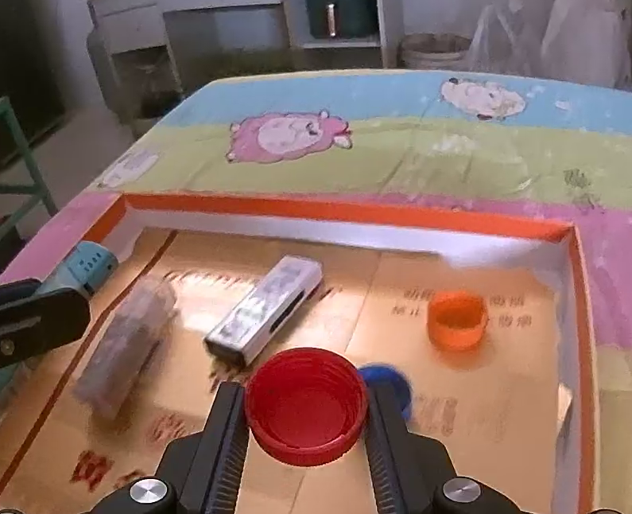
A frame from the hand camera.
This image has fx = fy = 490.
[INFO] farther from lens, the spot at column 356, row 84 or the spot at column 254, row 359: The spot at column 356, row 84
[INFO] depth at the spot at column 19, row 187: 62 inches
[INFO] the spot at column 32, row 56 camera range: 90 inches
